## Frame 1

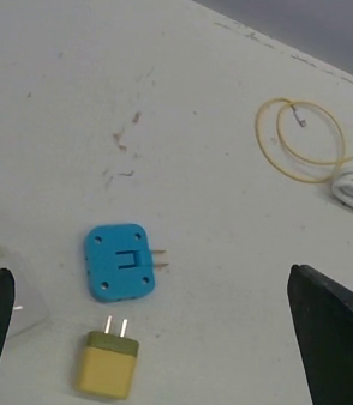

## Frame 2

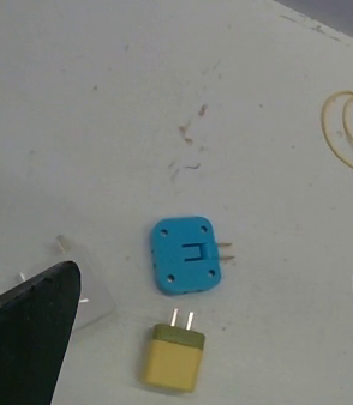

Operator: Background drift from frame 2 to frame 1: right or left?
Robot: Left
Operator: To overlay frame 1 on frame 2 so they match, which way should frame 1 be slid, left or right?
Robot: Right
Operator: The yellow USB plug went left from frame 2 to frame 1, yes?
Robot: Yes
